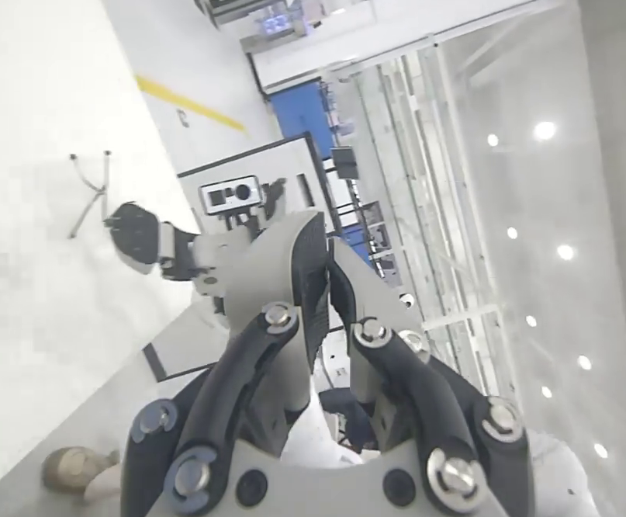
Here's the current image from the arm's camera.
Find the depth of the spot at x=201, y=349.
approximately 1.41 meters
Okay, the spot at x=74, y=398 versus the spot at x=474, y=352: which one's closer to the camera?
the spot at x=74, y=398
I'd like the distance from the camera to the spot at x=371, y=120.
approximately 4.97 meters
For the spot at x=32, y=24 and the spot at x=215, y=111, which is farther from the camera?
the spot at x=215, y=111
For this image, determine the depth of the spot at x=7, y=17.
approximately 0.35 meters
